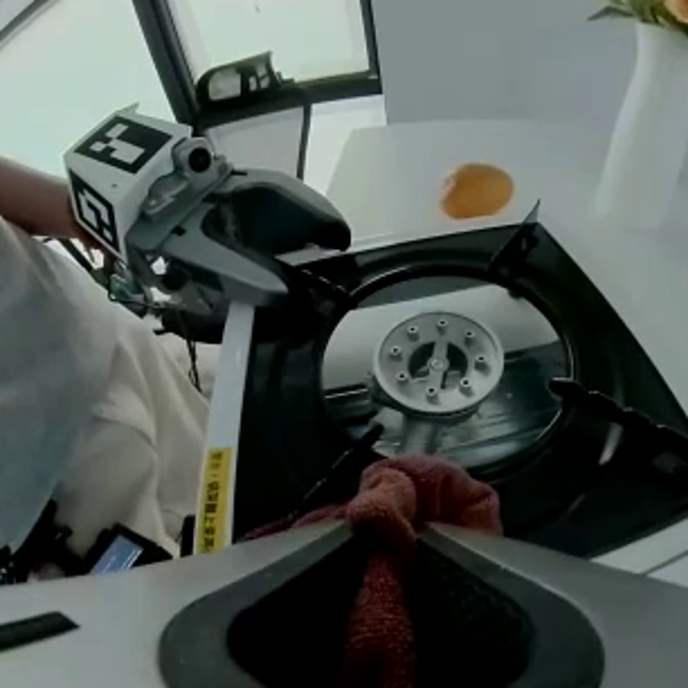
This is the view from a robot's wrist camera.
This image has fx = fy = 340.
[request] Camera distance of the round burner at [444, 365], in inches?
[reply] Close to 7.2 in.
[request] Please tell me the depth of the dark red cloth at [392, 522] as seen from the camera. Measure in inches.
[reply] I'd estimate 3.8 in.
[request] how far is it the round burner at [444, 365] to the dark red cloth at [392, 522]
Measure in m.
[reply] I'd say 0.102 m.
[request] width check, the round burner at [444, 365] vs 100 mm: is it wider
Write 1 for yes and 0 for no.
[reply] 0
